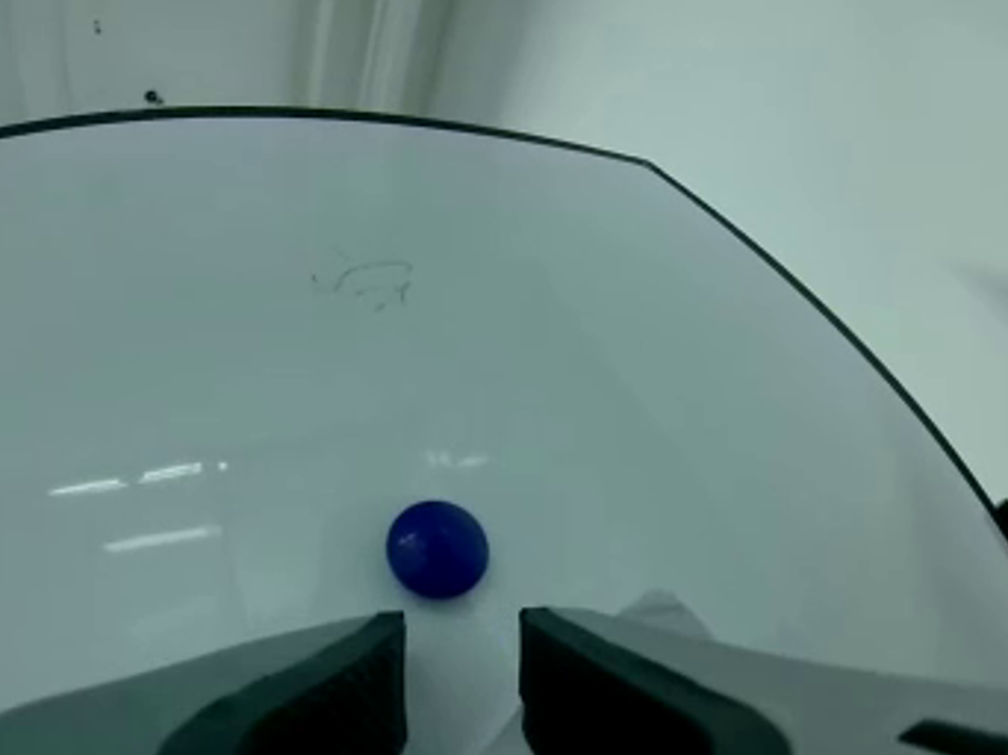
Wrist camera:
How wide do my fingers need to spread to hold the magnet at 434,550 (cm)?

2.8cm

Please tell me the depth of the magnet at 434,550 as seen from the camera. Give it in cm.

12.0cm

